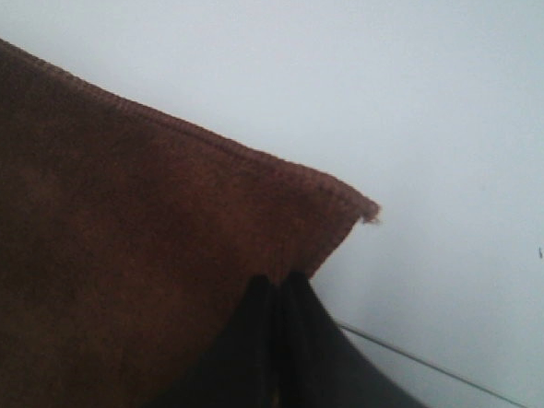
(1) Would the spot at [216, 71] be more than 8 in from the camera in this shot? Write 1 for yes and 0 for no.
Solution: 1
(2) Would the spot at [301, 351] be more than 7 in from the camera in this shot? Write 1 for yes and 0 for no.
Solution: 0
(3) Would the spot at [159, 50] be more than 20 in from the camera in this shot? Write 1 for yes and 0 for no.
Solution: 0
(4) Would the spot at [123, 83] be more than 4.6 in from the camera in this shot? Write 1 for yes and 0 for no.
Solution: 1
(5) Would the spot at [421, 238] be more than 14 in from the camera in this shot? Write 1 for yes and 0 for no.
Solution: 0
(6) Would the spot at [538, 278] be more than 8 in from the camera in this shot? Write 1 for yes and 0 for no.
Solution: 1
